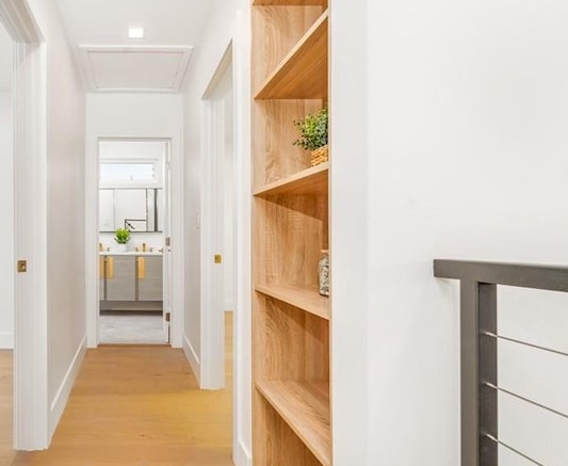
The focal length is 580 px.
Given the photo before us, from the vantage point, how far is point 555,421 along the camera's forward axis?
1312mm

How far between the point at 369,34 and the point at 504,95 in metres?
0.33

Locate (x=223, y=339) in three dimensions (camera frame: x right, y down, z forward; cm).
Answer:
(-41, 72, 387)

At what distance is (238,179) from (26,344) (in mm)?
1279

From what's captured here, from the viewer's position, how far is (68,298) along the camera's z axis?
3.79m

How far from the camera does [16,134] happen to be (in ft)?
8.98

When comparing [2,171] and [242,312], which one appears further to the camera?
[2,171]

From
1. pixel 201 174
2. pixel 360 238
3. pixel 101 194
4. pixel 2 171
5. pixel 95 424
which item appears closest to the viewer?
pixel 360 238

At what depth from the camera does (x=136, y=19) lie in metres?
3.62

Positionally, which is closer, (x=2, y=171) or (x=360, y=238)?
(x=360, y=238)

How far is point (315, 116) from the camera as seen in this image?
2.03 metres

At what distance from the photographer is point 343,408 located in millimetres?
1376

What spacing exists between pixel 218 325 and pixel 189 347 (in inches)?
34.4

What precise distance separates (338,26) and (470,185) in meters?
0.49

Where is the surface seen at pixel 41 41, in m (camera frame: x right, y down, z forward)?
(-1.19, -0.94, 2.80)

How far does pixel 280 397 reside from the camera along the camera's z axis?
6.85 ft

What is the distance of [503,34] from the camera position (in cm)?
129

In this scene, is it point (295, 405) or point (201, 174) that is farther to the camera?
point (201, 174)

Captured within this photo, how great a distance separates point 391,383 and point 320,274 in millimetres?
733

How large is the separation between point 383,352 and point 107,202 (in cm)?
697

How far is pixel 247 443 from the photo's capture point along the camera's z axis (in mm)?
2440

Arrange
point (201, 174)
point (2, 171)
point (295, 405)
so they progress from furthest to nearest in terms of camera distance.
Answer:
1. point (2, 171)
2. point (201, 174)
3. point (295, 405)

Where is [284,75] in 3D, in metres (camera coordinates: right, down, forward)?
(0.00, -0.54, 2.01)
